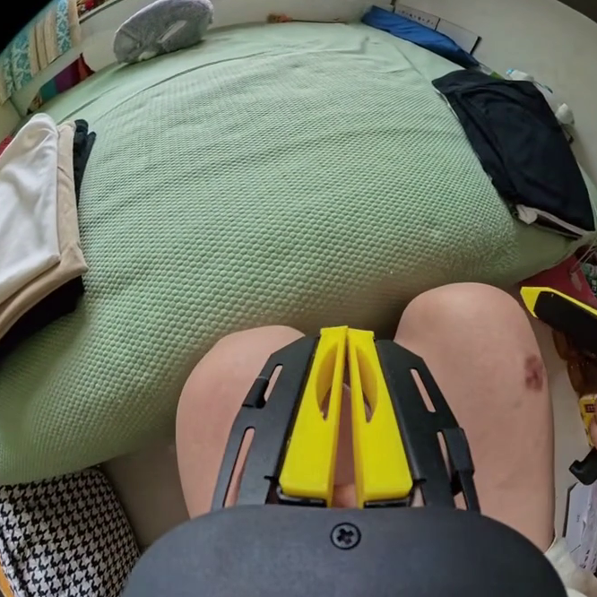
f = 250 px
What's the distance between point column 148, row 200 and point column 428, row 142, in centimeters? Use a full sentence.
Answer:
As the crow flies, point column 148, row 200 to point column 428, row 142 is 43.5 cm.
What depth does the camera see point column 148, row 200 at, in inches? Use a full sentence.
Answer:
From the viewpoint of this photo, point column 148, row 200 is 12.0 in away.
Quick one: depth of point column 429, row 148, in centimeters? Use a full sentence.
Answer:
The estimated depth of point column 429, row 148 from the camera is 34.8 cm.
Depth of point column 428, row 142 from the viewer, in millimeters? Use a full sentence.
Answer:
The distance between the lens and point column 428, row 142 is 355 mm.
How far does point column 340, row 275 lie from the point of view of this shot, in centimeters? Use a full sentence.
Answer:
Point column 340, row 275 has a depth from the camera of 27.1 cm.
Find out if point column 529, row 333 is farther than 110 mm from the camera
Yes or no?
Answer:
Yes.
